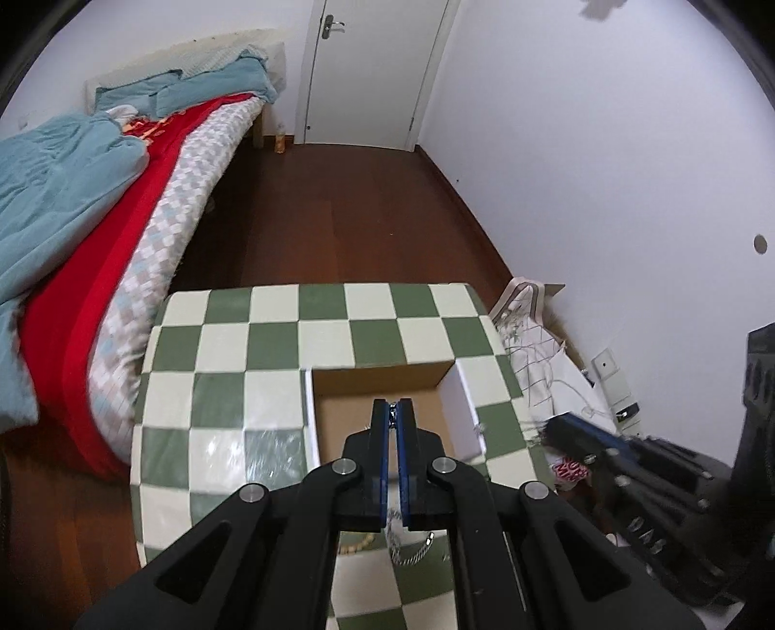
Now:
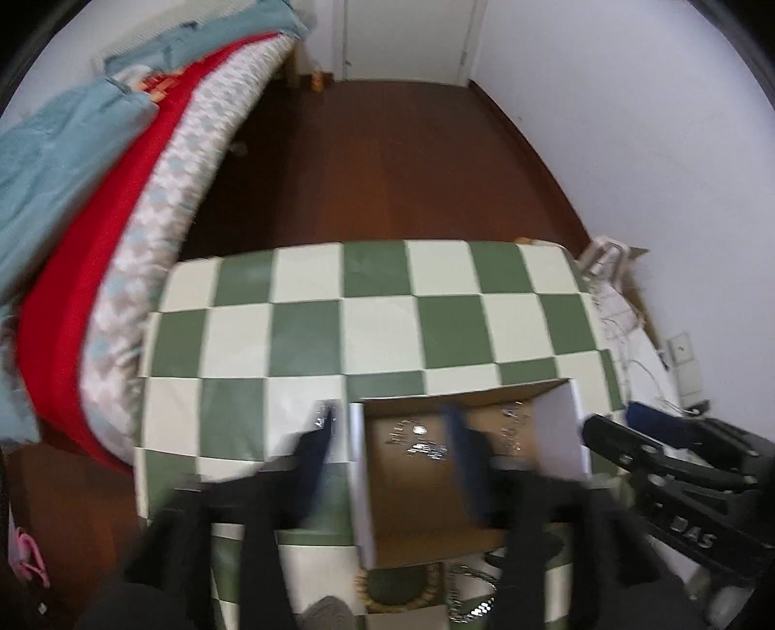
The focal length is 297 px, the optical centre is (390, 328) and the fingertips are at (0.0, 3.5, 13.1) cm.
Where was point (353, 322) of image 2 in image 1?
[308, 336]
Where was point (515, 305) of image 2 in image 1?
[424, 325]
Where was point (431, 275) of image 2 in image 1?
[360, 305]
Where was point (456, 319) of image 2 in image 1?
[380, 335]
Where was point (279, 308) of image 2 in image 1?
[253, 326]
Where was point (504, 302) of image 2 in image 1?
[416, 323]
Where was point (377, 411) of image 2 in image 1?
[324, 392]
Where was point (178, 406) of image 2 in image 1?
[174, 393]
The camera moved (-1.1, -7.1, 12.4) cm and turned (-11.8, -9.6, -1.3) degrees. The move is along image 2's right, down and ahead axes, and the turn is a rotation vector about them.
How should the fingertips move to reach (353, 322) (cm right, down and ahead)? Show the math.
Same point in image 1: (308, 336)
Lens distortion: small
Without the rotation = (308, 336) rotated by (11.8, 9.6, 1.3) degrees = (359, 274)
Shift in y = 274 - 322 = -48 px
Pixels from centre = 274 - 328 = -54 px
Depth = (focal length * move down - pixels from centre * move ahead) / shift = (297 * (-7.1) - (-54) * 12.4) / (-48) = (-2108.7 - (-669.6)) / (-48) = -1439.1 / (-48) = 30.0 cm
Right of the camera = (x - centre x) * depth / focal length = (353 - 390) * 30.0 / 297 = -3.7 cm
Down from the camera = (y - centre y) * depth / focal length = (322 - 328) * 30.0 / 297 = -0.6 cm
Offset = (right, down, depth) - fingertips = (-3.7, -0.6, 30.0) - (0.0, 3.5, 13.1) = (-3.7, -4.1, 16.9) cm
Is that point where the fingertips would close? no
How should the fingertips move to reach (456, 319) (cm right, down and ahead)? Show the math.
Same point in image 1: (380, 335)
Lens distortion: small
Without the rotation = (380, 335) rotated by (11.8, 9.6, 1.3) degrees = (431, 273)
Shift in y = 273 - 319 = -46 px
Pixels from centre = 273 - 328 = -55 px
Depth = (focal length * move down - pixels from centre * move ahead) / shift = (297 * (-7.1) - (-55) * 12.4) / (-46) = (-2108.7 - (-682)) / (-46) = -1426.7 / (-46) = 31.0 cm
Right of the camera ~ 7.1 cm
Down from the camera ~ -1.0 cm
Offset = (right, down, depth) - fingertips = (7.1, -1.0, 31.0) - (0.0, 3.5, 13.1) = (7.1, -4.5, 17.9) cm
Is that point where the fingertips would close? no
